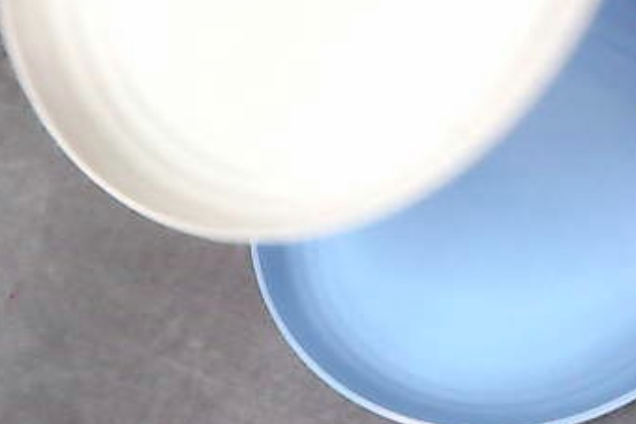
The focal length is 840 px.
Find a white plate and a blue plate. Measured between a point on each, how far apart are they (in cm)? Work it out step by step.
White plate: pixel (271, 40), depth ≈ 28.1 cm
Blue plate: pixel (520, 302), depth ≈ 33.2 cm
Difference in the image plane ≈ 12.9 cm
Depth difference = 33.2 - 28.1 = 5.1 cm
Distance = √(difference in the image plane² + depth difference²) = √(12.9² + 5.1²) = 13.9 cm
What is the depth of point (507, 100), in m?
0.25
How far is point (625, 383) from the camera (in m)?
0.30
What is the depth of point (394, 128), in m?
0.26
